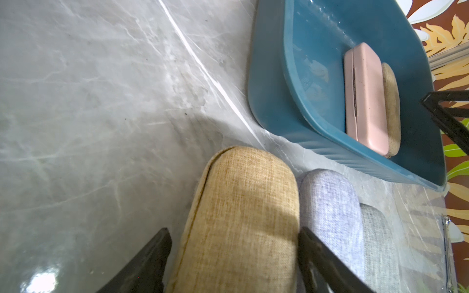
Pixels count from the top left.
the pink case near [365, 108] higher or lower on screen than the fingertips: higher
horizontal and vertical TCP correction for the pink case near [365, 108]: right 18.9 centimeters, up 2.6 centimeters
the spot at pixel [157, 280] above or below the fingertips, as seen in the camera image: below
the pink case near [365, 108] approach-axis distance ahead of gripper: 17.0 centimeters
